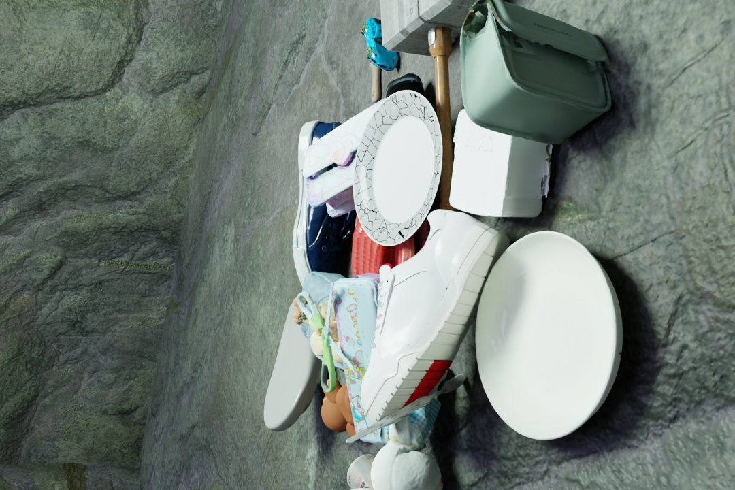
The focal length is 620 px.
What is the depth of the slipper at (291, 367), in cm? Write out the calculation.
Edge pixels: (295, 306), (265, 422)
Physical size parallel to the image plane ≈ 20.4 cm
Size in the image = √((295 - 265)² + (422 - 306)²) = 120 px
Distance from the camera = focal length × physical size / size in the image = 620 × 20.4 / 120 = 105.4 cm
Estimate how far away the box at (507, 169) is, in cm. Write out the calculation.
Edge pixels: (464, 110), (464, 212)
Physical size parallel to the image plane ≈ 10.4 cm
Size in the image = 212 - 110 = 102 px
Distance from the camera = focal length × physical size / size in the image = 620 × 10.4 / 102 = 63.2 cm
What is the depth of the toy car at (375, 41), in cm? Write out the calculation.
Edge pixels: (366, 20), (394, 70)
Physical size parallel to the image plane ≈ 8.8 cm
Size in the image = √((394 - 366)² + (70 - 20)²) = 57 px
Distance from the camera = focal length × physical size / size in the image = 620 × 8.8 / 57 = 95.7 cm
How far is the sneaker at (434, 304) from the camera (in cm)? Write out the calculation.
Edge pixels: (467, 214), (367, 424)
Physical size parallel to the image plane ≈ 24.6 cm
Size in the image = √((467 - 367)² + (424 - 214)²) = 233 px
Distance from the camera = focal length × physical size / size in the image = 620 × 24.6 / 233 = 65.5 cm
